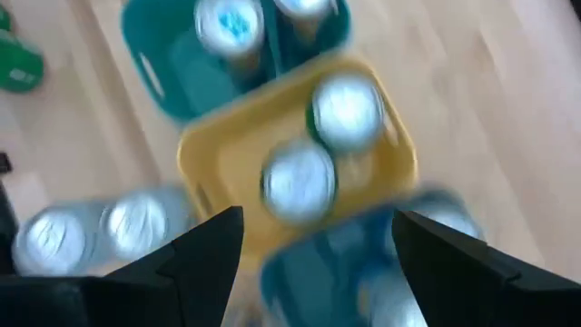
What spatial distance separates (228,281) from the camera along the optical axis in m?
0.09

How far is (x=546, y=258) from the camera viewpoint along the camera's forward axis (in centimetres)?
33.3

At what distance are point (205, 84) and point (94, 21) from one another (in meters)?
0.16

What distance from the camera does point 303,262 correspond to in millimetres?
327

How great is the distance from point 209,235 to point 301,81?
22.4 centimetres

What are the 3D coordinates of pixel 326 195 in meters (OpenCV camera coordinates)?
(0.026, 0.022, 0.214)

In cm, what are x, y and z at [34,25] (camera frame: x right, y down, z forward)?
(-30.9, -17.0, 35.4)

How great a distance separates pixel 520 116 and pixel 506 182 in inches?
3.07

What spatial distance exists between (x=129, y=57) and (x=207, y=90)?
0.10m

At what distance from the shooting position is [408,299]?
23.4cm

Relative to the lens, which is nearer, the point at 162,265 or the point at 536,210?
the point at 162,265

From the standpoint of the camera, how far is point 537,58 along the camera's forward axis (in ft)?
1.12

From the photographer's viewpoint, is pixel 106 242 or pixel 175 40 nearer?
pixel 106 242

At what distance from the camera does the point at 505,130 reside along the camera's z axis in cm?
33.9

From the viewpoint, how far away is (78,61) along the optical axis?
1.154ft

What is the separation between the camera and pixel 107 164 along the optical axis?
347 mm

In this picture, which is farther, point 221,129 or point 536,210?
point 536,210

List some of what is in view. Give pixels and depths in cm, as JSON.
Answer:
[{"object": "yellow tray", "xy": [213, 158], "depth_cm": 33.0}]
